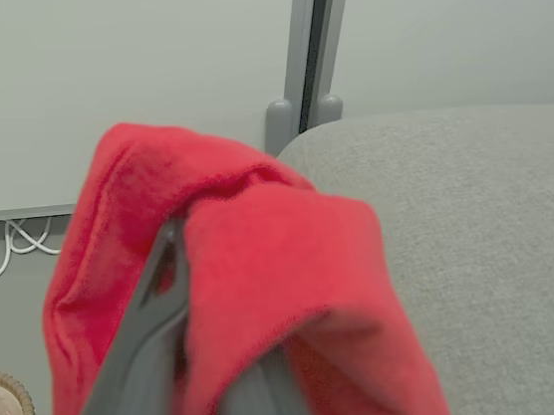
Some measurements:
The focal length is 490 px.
the spot at (158, 89) range from camera: 0.688 m
the spot at (221, 250) range from camera: 0.078 m
the spot at (513, 317) range from camera: 0.285 m
the spot at (16, 131) range from camera: 0.669 m
the spot at (223, 289) range from camera: 0.073 m
the spot at (71, 29) range from camera: 0.605 m
direct distance the spot at (71, 29)–the spot at (10, 230): 0.404 m
